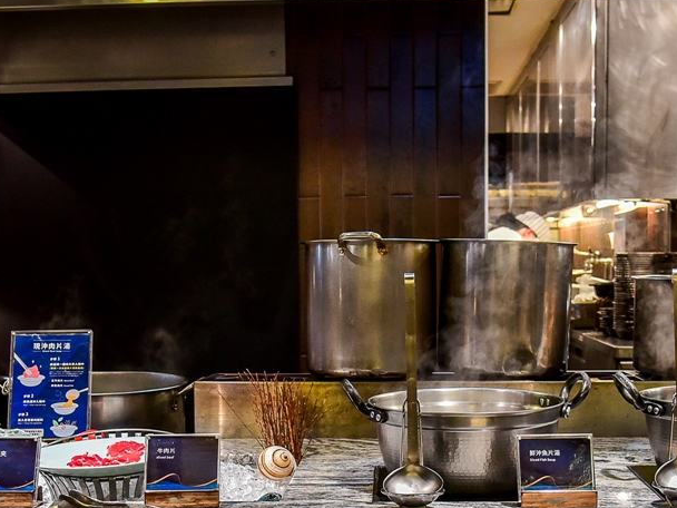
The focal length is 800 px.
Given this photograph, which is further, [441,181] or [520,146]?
[520,146]

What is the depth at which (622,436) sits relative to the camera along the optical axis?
199cm

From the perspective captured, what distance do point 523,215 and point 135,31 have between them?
3689mm

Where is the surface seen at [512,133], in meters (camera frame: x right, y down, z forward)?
(1.56, -1.06, 7.14)

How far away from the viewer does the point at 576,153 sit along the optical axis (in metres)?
4.45

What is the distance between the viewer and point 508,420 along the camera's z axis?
1.46 metres

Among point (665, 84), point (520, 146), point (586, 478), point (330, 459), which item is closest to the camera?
point (586, 478)

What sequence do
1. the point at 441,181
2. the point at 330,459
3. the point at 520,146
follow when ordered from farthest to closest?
the point at 520,146 → the point at 441,181 → the point at 330,459

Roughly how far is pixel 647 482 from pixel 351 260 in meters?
0.83

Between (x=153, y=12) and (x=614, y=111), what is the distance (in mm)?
2294

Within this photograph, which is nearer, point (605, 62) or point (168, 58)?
point (168, 58)

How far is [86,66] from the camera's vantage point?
11.4 feet

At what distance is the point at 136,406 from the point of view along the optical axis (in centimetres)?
190

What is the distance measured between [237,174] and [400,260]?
161 centimetres

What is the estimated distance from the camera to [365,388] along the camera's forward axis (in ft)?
6.68

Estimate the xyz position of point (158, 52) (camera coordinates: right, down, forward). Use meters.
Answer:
(-0.73, -0.81, 3.42)

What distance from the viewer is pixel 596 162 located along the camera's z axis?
13.5 ft

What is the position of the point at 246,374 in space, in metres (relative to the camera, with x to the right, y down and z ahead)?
(-0.24, 0.32, 2.13)

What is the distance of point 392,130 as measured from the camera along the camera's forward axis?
3.33m

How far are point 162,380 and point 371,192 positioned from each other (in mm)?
1458

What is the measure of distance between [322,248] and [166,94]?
1.76 metres

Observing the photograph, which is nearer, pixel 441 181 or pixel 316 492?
pixel 316 492

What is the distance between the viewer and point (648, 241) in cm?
453
